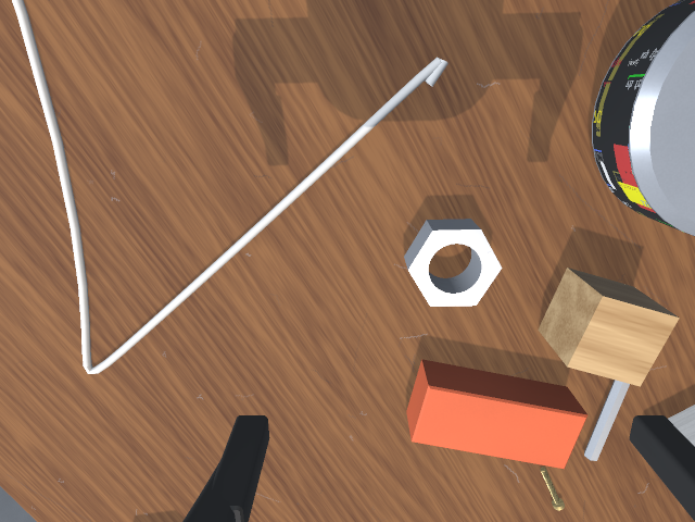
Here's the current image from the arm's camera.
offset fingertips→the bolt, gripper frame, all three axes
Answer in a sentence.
Your fingertips get to the bolt if you move the hand 7.9 cm right, 11.4 cm down and 9.1 cm forward.
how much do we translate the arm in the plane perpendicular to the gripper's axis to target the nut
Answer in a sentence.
The gripper is lined up with the nut once it moves 2.3 cm right and 0.7 cm up.
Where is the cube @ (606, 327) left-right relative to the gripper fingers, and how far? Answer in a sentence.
The off-center distance of the cube @ (606, 327) from the gripper centerline is 7.1 cm right.
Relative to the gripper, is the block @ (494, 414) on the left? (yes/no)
No
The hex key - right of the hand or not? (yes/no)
Yes
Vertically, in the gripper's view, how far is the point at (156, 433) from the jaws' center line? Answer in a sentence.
Viewed through the wrist-mounted camera, the point at (156, 433) is displaced vertically from the gripper's boresight by 7.9 cm down.
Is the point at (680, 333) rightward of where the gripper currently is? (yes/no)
Yes
